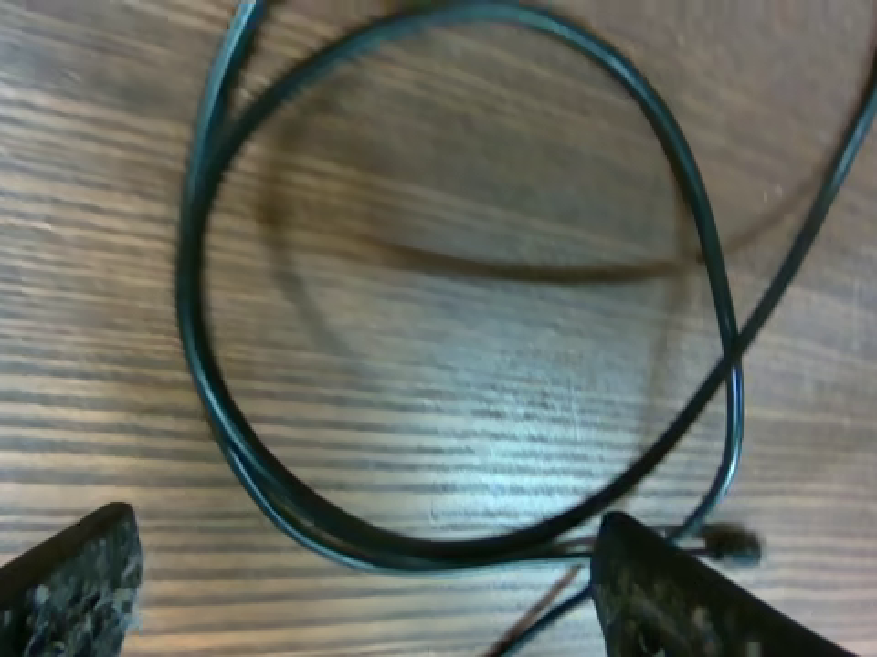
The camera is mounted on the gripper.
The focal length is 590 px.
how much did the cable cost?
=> can't tell the price of it from a photo.
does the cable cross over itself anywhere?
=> yes, it does
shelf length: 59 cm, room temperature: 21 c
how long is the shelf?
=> 59 cm
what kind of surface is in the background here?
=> a wood-grain surface
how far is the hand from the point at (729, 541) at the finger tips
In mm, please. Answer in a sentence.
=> It's 154 mm.
